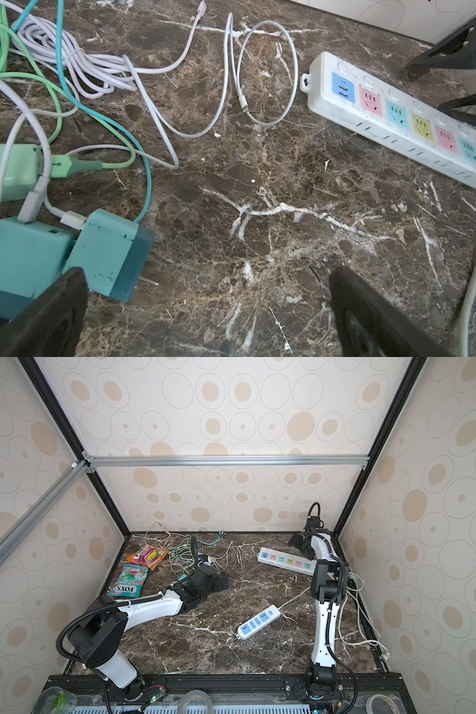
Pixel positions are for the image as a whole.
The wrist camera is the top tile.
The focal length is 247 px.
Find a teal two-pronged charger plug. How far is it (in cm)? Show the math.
Pixel: (110, 256)
Edges: (77, 239), (142, 269)
Size in pixels = √((142 - 77)² + (269 - 239)²) = 72 px
Actual size ≈ 4.5 cm
Distance = focal length × actual size / size in pixels = 247 × 4.5 / 72 = 15.4 cm
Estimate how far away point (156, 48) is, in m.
0.28
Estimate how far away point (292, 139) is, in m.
0.28
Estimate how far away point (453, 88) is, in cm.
46.4
